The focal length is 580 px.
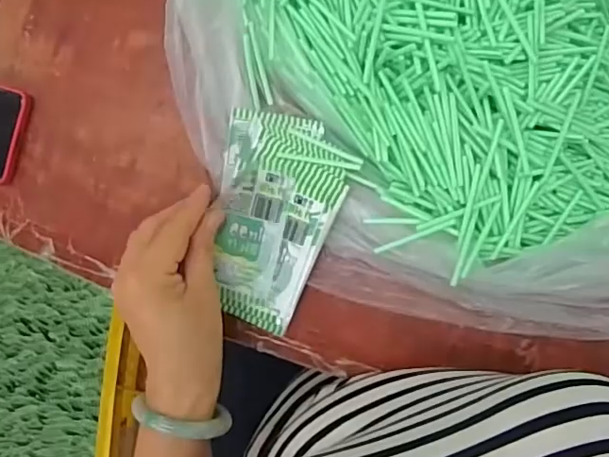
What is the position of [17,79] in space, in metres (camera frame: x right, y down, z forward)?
(-0.249, -0.118, 0.438)

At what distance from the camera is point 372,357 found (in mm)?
405

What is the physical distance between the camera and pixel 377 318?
0.41 metres

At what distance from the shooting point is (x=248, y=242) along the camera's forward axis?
0.40 meters

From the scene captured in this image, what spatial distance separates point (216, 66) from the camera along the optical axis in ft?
1.27

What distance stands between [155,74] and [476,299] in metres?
0.29

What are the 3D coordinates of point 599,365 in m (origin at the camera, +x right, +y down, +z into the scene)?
(0.216, 0.107, 0.386)

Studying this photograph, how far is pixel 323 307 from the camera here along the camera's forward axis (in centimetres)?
41.8

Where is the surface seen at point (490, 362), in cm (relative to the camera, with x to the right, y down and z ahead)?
(13.0, 9.8, 39.3)

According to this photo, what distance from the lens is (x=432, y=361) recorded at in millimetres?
398

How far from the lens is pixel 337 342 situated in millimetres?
412

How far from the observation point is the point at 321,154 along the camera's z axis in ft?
1.27

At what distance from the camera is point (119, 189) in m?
0.43
